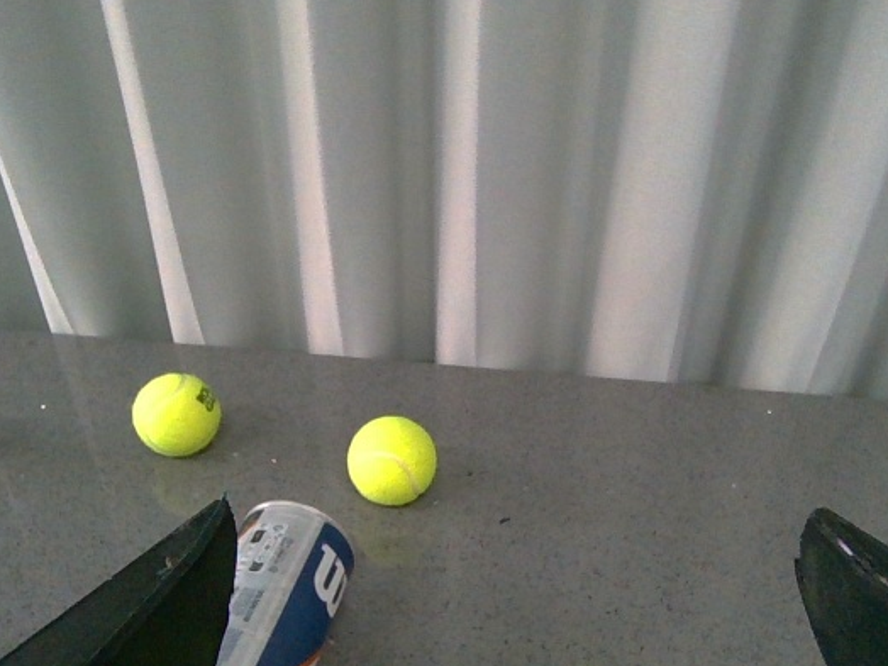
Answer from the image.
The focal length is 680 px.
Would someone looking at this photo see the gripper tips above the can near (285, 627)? Yes.
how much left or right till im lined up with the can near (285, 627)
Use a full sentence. The lateral offset of the can near (285, 627) from the gripper fingertips is 9.5cm to the left.
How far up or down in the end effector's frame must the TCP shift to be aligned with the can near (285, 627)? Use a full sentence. The up/down move of the end effector in its own frame that lines it up with the can near (285, 627) is 22.1cm down.
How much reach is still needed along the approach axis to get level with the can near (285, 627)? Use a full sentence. To be level with the can near (285, 627), the gripper must still advance 16.1cm.
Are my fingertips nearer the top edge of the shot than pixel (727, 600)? Yes.
